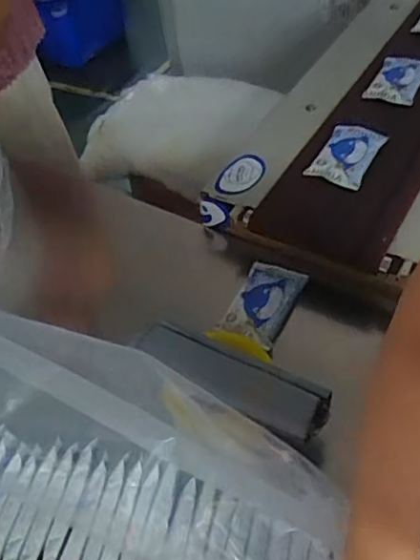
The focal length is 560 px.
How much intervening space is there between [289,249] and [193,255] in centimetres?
28.4

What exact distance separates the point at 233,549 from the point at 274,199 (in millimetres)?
482

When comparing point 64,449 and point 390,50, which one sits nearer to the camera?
point 64,449

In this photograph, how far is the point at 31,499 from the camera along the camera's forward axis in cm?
59.5

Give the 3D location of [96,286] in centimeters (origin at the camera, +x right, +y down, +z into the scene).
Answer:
(-30.0, 1.7, 149.4)

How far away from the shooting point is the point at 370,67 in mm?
1069

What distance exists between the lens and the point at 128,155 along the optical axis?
4.357 feet

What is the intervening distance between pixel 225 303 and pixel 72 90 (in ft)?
6.230

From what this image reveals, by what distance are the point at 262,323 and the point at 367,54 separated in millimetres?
666

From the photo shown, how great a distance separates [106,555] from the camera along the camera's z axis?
55.3 cm

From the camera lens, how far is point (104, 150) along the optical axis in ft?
4.362

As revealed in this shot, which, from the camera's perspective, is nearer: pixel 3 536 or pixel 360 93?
pixel 3 536

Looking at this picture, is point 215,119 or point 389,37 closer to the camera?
point 389,37

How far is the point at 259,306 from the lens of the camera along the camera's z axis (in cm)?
78.9

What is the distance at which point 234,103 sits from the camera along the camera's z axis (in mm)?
1467

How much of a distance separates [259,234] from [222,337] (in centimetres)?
18.7

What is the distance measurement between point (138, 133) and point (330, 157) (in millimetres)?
625

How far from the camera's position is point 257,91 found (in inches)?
58.92

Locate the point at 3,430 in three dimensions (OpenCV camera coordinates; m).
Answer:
(-0.232, 0.169, 0.644)

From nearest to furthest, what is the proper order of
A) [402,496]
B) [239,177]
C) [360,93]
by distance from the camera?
[402,496] < [239,177] < [360,93]

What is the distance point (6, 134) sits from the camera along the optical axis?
1.141 m

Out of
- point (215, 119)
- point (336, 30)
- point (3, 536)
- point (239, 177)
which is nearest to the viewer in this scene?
point (3, 536)

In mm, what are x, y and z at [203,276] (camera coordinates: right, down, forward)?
(-12, -8, 1103)
